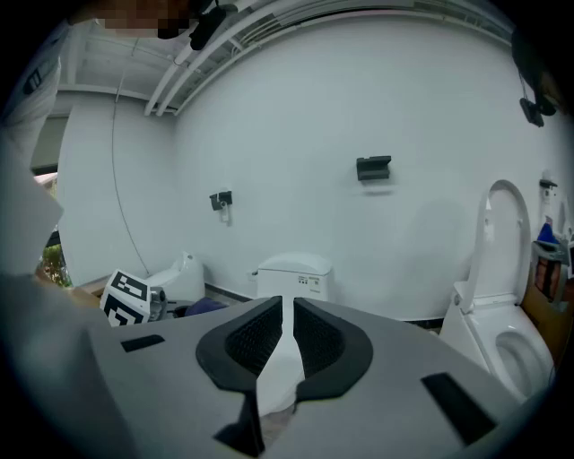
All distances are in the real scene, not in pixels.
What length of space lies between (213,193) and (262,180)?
56.7cm

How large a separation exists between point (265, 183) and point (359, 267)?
0.829 m

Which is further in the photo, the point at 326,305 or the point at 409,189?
the point at 409,189

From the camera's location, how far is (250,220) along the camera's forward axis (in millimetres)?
1025

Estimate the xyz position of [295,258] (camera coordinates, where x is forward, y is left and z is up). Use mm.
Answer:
(635, -27, -125)

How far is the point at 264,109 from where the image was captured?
31.16 inches

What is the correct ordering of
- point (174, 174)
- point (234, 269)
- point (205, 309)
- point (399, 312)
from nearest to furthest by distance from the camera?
point (205, 309) < point (399, 312) < point (234, 269) < point (174, 174)

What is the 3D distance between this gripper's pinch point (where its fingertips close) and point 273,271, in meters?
0.577

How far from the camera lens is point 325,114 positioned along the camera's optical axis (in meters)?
0.653

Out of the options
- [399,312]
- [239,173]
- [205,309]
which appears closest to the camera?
[205,309]

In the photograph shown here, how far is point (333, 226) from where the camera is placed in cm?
78.1

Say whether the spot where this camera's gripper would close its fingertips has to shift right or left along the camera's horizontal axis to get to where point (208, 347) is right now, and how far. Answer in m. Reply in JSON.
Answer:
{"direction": "left", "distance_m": 0.030}

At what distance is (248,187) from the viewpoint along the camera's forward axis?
0.972 metres

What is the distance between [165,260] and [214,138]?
1.514 metres

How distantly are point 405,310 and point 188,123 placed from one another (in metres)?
2.795

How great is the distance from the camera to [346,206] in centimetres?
72.9

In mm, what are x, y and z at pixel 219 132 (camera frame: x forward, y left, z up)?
(994, 646, 918)

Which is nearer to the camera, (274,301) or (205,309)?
(274,301)

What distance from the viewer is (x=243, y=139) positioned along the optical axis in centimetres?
90.9

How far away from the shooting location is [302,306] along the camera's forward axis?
0.093m

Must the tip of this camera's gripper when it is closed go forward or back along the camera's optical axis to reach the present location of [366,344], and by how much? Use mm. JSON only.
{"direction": "back", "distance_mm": 60}

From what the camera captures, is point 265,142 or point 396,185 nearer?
point 396,185

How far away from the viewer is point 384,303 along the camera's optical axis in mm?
724

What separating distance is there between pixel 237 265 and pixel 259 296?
611mm

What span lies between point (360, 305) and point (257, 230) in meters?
0.911

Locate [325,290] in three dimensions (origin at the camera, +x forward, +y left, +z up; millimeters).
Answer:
(544, -150, -247)

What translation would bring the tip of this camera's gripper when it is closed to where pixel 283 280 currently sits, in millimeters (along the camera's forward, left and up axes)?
(532, 22, -180)
